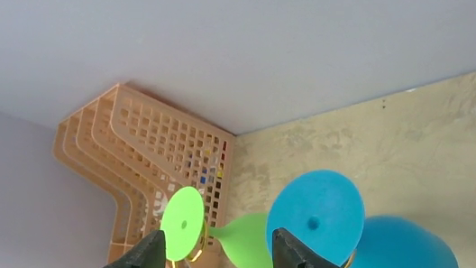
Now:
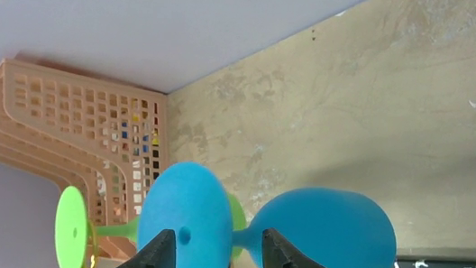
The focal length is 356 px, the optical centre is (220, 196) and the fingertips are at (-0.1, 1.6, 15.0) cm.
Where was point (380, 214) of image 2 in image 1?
[445, 249]
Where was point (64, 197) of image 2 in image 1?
[181, 192]
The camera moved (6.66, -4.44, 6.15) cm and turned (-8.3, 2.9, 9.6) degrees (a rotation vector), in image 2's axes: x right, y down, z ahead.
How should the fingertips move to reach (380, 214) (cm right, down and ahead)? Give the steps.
Match in image 1: (445, 249)
Lens distortion: small
Corrected for the turn = (445, 249) rotated by (8.3, -2.9, -9.6) degrees = (421, 161)
Disparity in y = 161 - 214 = -53 px
Pixels from centre = 161 - 196 = -35 px
Depth = (focal length × move down - pixels from centre × move ahead) / disparity = (356 × (-4.44) - (-35) × 6.15) / (-53) = (-1580.64 - (-215.25)) / (-53) = -1365.39 / (-53) = 25.8 cm
Right of the camera ≈ 11.7 cm
Down from the camera ≈ 1.3 cm
Offset = (right, down, depth) - fingertips = (11.7, 1.3, 25.8) - (-0.1, 1.6, 15.0) = (11.8, -0.3, 10.8) cm
Would the fingertips close on that exact spot? no
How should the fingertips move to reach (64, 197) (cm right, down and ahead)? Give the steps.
Match in image 1: (181, 192)
Lens distortion: small
Corrected for the turn = (181, 192) rotated by (8.3, -2.9, -9.6) degrees = (158, 148)
Disparity in x = 158 - 64 = 94 px
Pixels from centre = 158 - 220 = -62 px
Depth = (focal length × move right - pixels from centre × move ahead) / disparity = (356 × 6.66 - (-62) × 6.15) / 94 = (2370.96 - (-381.3)) / 94 = 2752.26 / 94 = 29.3 cm
Right of the camera ≈ -13.0 cm
Down from the camera ≈ 0.1 cm
Offset = (right, down, depth) - fingertips = (-13.0, 0.1, 29.3) - (-0.1, 1.6, 15.0) = (-12.9, -1.5, 14.3) cm
Would the fingertips close on that exact spot? no
